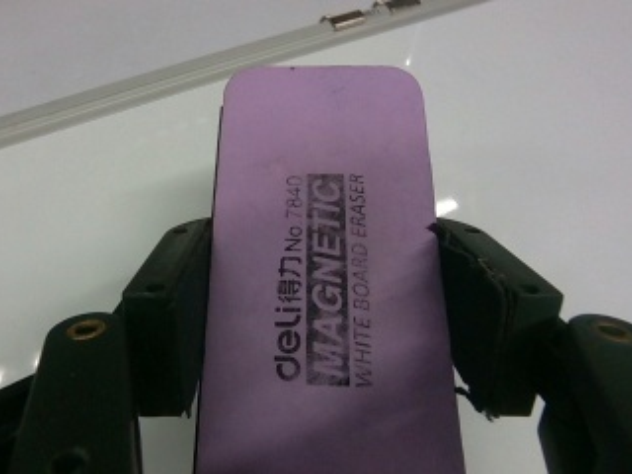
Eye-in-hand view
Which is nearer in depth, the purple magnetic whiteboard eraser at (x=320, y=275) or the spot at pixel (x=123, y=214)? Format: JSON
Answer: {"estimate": "purple magnetic whiteboard eraser at (x=320, y=275)"}
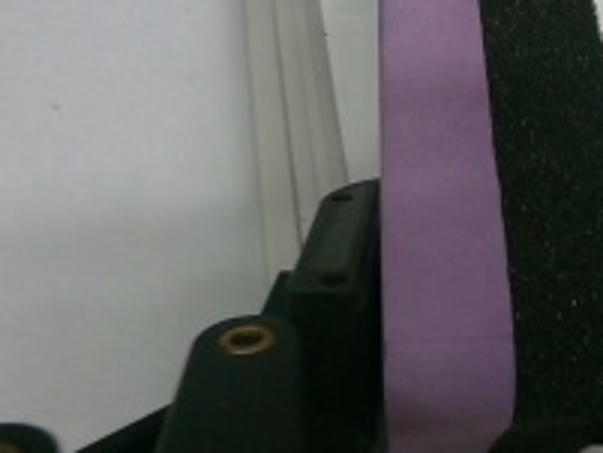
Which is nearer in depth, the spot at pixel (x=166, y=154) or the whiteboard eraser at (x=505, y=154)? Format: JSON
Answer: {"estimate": "whiteboard eraser at (x=505, y=154)"}
